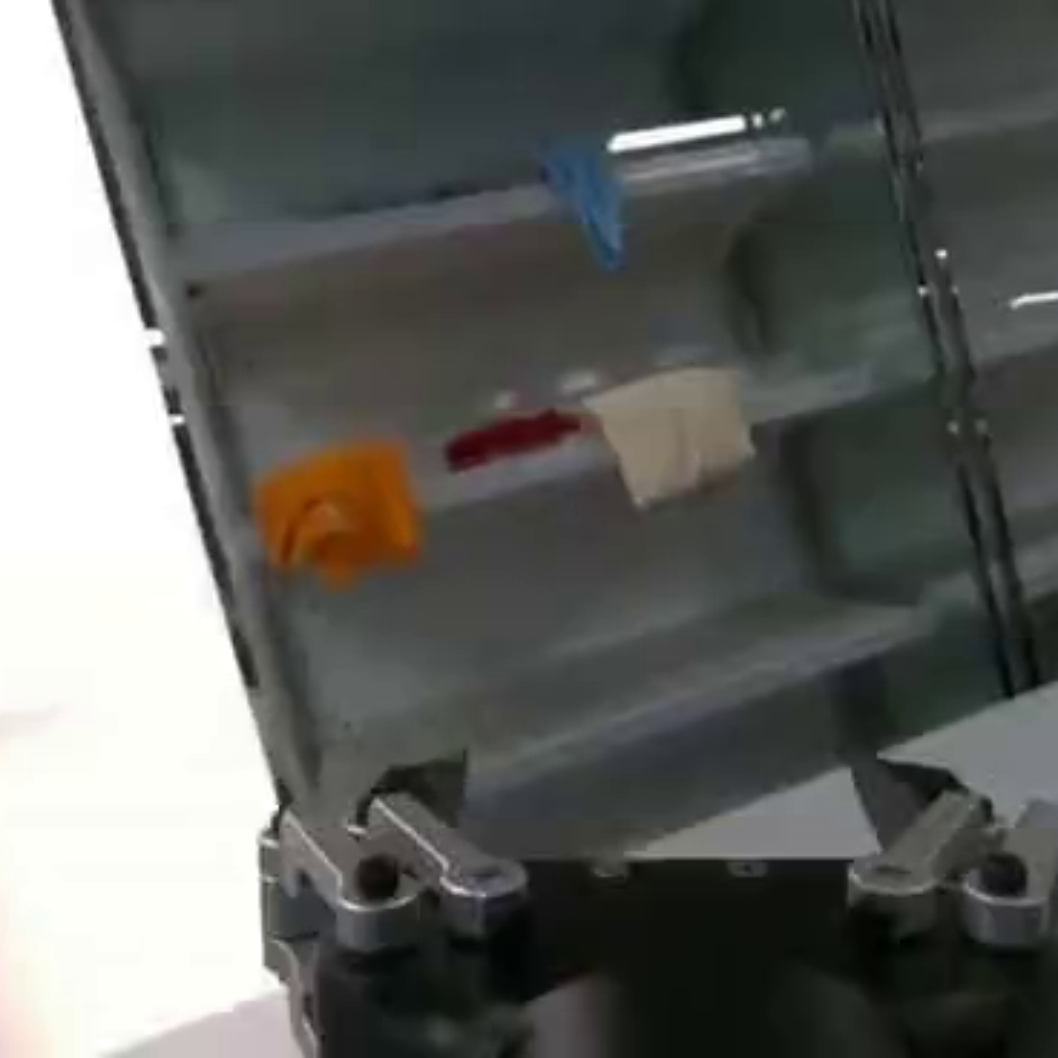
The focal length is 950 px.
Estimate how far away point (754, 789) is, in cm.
165.5
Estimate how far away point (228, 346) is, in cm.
146.5
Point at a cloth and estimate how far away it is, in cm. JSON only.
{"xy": [674, 421], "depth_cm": 126.4}
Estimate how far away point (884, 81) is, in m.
1.221
